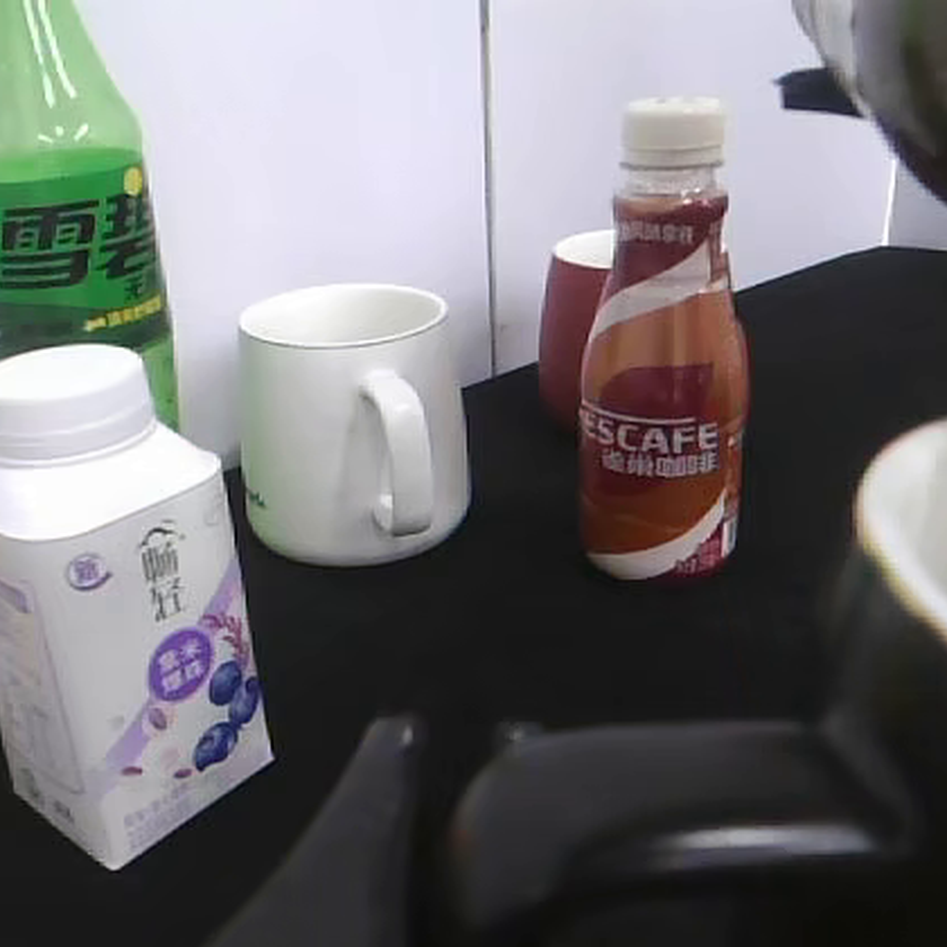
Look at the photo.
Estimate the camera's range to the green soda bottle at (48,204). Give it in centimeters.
about 32.8cm
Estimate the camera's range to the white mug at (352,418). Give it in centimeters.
about 38.4cm
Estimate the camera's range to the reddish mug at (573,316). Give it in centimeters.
about 48.5cm
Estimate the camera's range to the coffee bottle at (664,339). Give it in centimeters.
about 34.9cm
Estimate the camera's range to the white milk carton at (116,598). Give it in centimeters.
about 25.1cm
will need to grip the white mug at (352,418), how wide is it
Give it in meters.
about 0.084m
